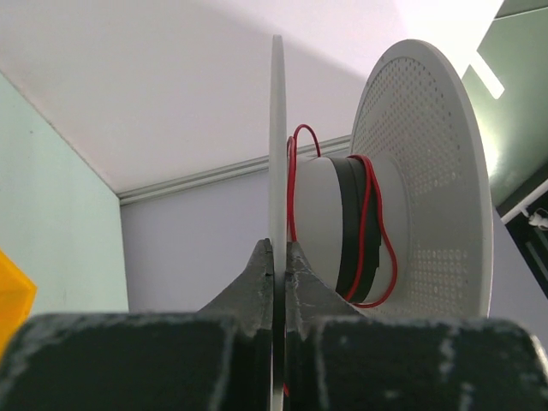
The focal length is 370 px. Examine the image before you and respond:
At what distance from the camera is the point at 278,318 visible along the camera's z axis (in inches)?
3.82

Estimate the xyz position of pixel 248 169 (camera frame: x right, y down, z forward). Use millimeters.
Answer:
(-68, -100, 1009)

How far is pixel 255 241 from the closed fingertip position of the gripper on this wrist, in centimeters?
78.8

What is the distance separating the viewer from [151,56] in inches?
25.54

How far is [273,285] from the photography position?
0.10m

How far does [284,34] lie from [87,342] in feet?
2.38

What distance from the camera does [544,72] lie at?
49.38 inches

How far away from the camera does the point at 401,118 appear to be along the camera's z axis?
17.3 centimetres

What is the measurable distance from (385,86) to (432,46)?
4.9 centimetres

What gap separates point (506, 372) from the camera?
0.100 feet

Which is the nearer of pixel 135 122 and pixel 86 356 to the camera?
pixel 86 356

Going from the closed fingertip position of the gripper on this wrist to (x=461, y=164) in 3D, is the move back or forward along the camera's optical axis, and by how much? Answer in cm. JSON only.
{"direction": "back", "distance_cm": 2.7}

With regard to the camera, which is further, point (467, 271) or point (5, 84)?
point (5, 84)

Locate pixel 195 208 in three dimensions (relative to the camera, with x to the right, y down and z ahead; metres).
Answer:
(-0.206, 0.008, 0.984)

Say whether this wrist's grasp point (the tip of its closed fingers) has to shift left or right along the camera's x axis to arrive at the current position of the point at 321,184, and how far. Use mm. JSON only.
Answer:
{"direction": "right", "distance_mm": 19}

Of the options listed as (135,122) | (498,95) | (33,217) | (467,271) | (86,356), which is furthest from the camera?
(498,95)

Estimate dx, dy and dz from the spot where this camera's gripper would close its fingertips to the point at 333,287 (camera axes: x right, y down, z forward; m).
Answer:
(0.024, 0.018, 0.018)

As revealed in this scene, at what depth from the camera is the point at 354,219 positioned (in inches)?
6.55

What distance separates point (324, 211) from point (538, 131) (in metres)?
1.90

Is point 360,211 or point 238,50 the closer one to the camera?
point 360,211

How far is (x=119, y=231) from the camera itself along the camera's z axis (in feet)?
2.90

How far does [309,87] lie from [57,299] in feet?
2.06

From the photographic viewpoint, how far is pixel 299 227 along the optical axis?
16.4 centimetres

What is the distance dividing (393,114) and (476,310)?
104 millimetres

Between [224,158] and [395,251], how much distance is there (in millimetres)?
839

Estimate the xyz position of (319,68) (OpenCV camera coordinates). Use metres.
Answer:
(0.098, -0.292, 0.778)

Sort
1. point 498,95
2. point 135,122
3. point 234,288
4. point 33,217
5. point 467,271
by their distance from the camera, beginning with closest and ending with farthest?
point 234,288
point 467,271
point 33,217
point 135,122
point 498,95
